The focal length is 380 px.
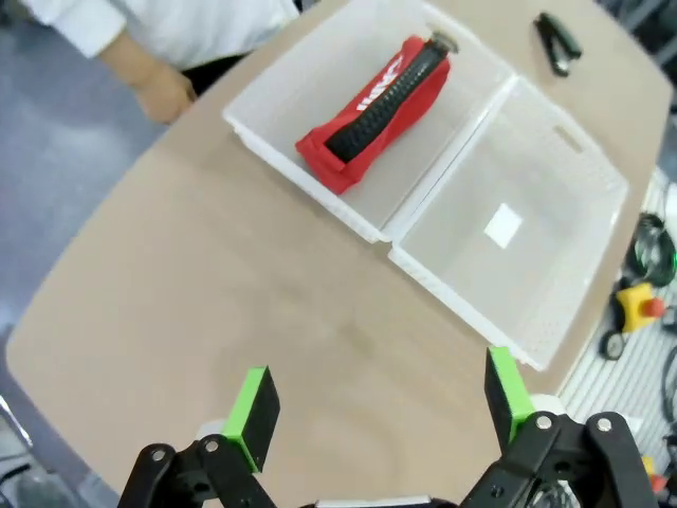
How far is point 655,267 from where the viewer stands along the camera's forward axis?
0.609 metres

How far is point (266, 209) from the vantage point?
16.74 inches

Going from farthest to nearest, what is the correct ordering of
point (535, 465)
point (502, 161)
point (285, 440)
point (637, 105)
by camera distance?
point (637, 105), point (502, 161), point (285, 440), point (535, 465)

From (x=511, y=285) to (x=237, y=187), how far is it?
0.349 meters

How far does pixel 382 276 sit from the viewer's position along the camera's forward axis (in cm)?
42.8

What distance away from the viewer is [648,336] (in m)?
0.609

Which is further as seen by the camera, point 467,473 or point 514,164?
point 514,164

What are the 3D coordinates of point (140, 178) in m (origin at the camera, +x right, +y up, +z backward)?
(-0.242, 0.099, -0.414)

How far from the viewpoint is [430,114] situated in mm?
464

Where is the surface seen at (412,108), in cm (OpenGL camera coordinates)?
(8.2, 17.4, -41.2)

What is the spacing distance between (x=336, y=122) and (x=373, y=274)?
0.563ft

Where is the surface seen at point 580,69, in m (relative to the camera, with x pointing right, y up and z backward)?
(0.419, 0.333, -0.519)

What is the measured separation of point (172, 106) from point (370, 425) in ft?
1.761

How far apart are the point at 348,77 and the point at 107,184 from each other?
1.260 metres

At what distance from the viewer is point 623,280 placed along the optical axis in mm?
606

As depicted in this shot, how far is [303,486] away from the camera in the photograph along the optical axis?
38.1 cm

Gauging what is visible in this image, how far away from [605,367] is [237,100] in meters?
0.750

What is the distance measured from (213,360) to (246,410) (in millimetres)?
306

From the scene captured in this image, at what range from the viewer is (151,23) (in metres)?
0.406

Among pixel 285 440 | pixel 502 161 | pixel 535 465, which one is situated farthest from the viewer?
pixel 502 161

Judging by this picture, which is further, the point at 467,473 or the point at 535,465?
the point at 467,473

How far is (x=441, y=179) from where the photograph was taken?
37.6cm

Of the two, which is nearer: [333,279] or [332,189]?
[332,189]
